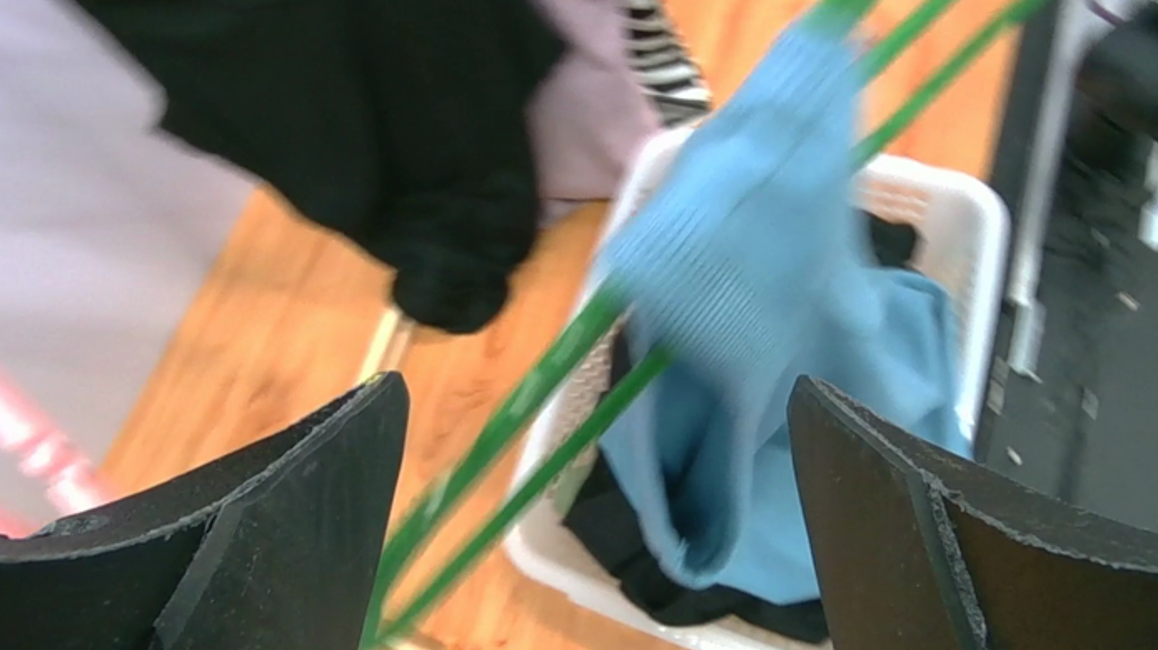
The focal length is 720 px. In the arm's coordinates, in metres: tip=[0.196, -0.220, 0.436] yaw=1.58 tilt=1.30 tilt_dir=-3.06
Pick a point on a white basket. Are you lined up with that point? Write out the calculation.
White basket: at (930, 197)
Where the gripper would land, going straight down: (741, 554)
Offset right in the picture ≈ 0.154 m
Offset up in the picture ≈ 0.233 m
Picture right, in the arm's axes = (cos(yaw), sin(yaw)) = (cos(1.58), sin(1.58)) = (-0.009, 1.000)
Picture up, in the arm's axes = (-sin(yaw), cos(yaw)) = (-1.000, -0.009)
Move = offset right × picture right + offset up × picture up = 0.154 × (-0.009, 1.000) + 0.233 × (-1.000, -0.009) = (-0.234, 0.152) m
Target = tip + move = (0.196, -0.220) + (-0.234, 0.152) = (-0.038, -0.068) m
Length of the move = √((-0.234)² + 0.152²) = 0.279 m
Lined up (within 0.02 m)? 0.279 ≥ 0.02, so no
